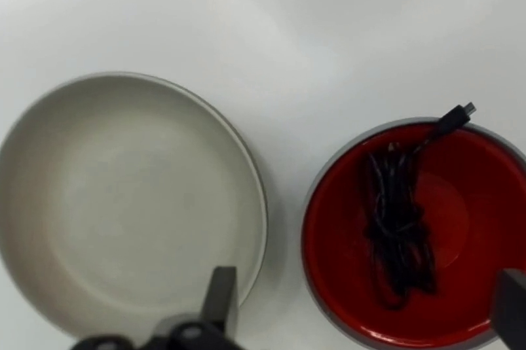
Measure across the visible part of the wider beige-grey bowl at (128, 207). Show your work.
Real span ≈ 20.3 cm
Opposite edges: (74, 81), (171, 315)
Apparent span = sqrt((171 - 74)^2 + (315 - 81)^2) = 253 px
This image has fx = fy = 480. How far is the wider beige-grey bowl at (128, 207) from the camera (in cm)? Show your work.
Depth = focal length * real span / apparent span = 480 * 20.3 / 253 = 38.5 cm
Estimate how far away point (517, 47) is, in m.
0.37
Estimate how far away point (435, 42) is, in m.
0.37
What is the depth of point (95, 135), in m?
0.40
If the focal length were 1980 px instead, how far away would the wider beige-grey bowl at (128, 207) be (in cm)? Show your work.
Depth = focal length * real span / apparent span = 1980 * 20.3 / 253 = 158.9 cm
